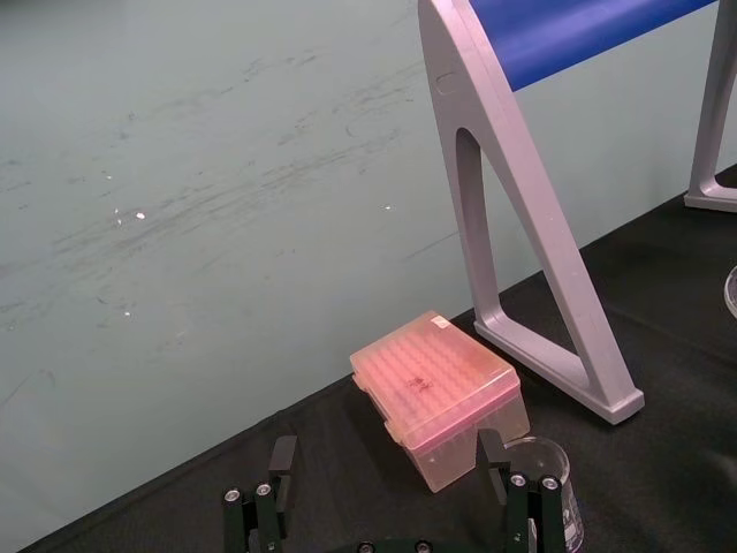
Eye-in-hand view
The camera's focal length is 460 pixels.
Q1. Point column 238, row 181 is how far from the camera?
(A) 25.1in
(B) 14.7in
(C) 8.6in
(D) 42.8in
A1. (A)

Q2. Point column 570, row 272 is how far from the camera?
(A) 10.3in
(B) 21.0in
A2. (A)

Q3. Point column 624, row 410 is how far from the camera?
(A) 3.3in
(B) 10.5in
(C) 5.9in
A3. (B)

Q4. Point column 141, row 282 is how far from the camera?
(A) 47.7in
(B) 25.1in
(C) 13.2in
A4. (B)

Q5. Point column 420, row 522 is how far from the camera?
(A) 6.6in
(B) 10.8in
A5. (B)

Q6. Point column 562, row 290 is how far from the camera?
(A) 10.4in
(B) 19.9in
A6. (A)

